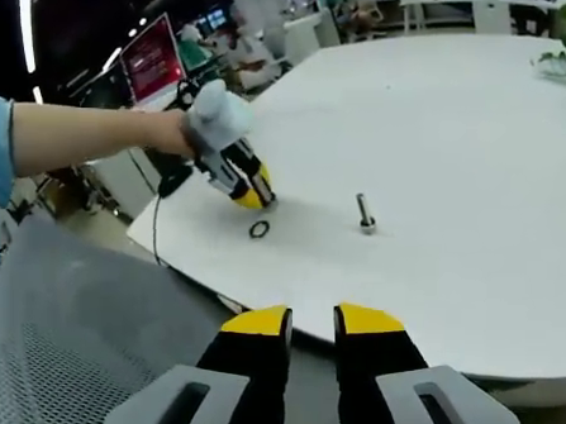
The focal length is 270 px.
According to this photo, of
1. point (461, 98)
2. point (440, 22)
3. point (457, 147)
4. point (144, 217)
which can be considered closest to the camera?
point (457, 147)

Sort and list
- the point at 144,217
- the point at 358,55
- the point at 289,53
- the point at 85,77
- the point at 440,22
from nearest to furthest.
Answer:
1. the point at 144,217
2. the point at 358,55
3. the point at 289,53
4. the point at 440,22
5. the point at 85,77

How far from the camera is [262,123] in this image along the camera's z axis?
714 millimetres

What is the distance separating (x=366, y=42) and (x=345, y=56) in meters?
0.203

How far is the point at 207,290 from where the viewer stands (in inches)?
15.37

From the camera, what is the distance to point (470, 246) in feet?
0.822

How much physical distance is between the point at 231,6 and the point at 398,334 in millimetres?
5483

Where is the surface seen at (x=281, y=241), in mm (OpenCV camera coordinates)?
(-2, 41, 381)

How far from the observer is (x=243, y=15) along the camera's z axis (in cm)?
396.2

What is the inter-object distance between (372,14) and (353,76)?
414.0 centimetres

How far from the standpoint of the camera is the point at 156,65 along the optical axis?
742 mm

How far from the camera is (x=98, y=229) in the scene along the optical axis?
9.867 ft

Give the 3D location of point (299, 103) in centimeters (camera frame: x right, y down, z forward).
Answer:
(4.5, -31.1, 72.2)

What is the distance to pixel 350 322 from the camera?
9.5cm

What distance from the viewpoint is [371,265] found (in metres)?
0.295

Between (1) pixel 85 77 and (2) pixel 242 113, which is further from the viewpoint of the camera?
(1) pixel 85 77

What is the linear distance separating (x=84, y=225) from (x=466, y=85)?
459.6 centimetres

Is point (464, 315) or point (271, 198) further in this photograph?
point (271, 198)

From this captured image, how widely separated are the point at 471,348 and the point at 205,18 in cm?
544.6

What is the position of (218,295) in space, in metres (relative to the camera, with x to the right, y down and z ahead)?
(-0.092, 0.120, 0.362)

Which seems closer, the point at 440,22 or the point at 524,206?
the point at 524,206

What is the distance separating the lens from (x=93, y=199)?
144.26 inches

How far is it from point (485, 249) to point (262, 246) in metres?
0.296
